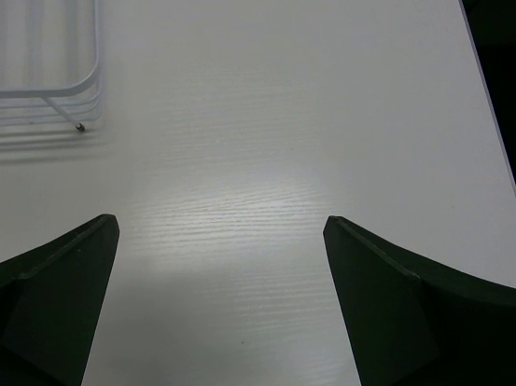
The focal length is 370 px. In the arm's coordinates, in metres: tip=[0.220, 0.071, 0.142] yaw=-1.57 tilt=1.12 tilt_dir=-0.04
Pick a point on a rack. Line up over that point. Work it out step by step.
Rack: pixel (8, 28)
Spot straight below the gripper: (201, 249)
Gap right in the picture ≈ -0.173 m
Gap up in the picture ≈ 0.191 m
Picture right, in the arm's axes = (cos(yaw), sin(yaw)) = (cos(-1.57), sin(-1.57)) = (0.001, -1.000)
Picture up, in the arm's axes = (-sin(yaw), cos(yaw)) = (1.000, 0.001)
Move = gap right × picture right + gap up × picture up = -0.173 × (0.001, -1.000) + 0.191 × (1.000, 0.001) = (0.191, 0.173) m
Goal = tip + move = (0.220, 0.071) + (0.191, 0.173) = (0.411, 0.244) m
Distance to move = √(0.191² + 0.173²) = 0.258 m
Already lined up (within 0.02 m)? 0.258 ≥ 0.02, so no
